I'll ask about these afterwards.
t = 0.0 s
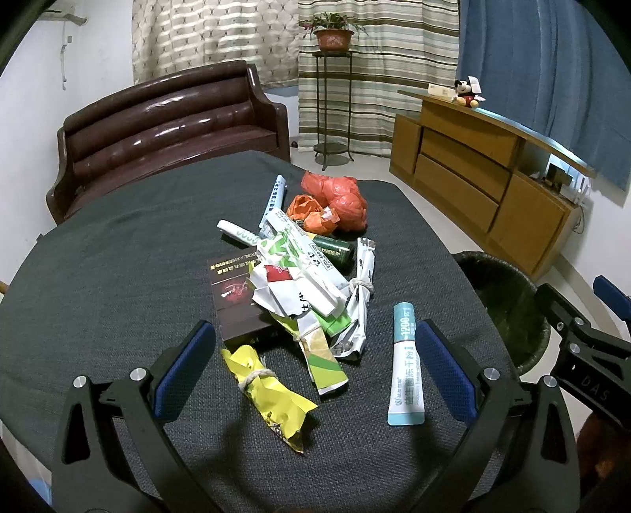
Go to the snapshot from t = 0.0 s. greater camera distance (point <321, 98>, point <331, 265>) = point <321, 98>
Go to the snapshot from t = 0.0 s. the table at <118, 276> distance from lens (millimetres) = 209
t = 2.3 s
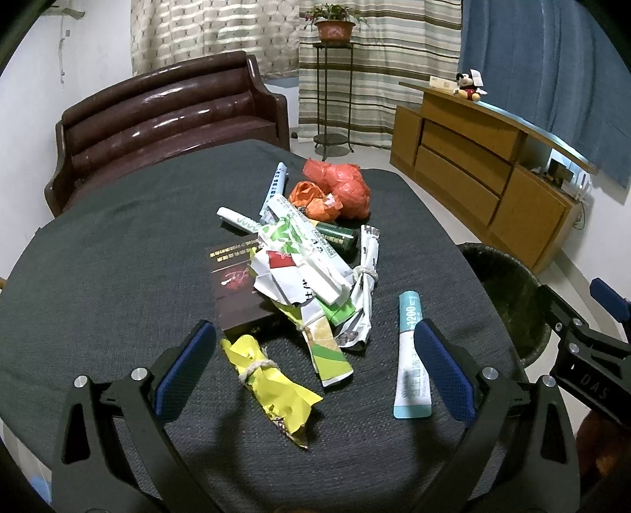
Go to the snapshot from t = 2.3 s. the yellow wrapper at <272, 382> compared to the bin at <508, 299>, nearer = yellow wrapper
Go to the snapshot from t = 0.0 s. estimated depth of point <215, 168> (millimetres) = 446
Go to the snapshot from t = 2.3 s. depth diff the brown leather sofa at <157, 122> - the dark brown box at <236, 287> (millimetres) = 1249
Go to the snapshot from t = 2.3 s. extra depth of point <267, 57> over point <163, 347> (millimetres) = 1473
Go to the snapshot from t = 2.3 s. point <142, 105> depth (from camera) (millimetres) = 1285
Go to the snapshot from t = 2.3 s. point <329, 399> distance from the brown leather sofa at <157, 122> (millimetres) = 2138
